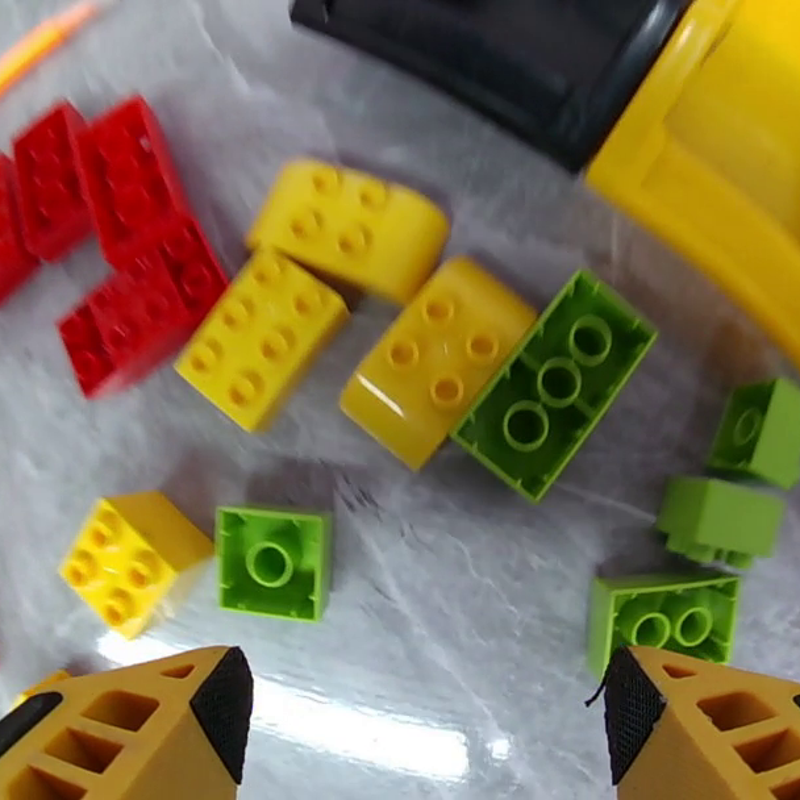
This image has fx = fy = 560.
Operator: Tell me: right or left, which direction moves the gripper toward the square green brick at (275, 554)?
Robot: Left.
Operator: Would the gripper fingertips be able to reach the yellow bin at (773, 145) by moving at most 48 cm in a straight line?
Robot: Yes.
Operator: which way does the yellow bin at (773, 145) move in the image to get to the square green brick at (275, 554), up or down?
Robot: Down.
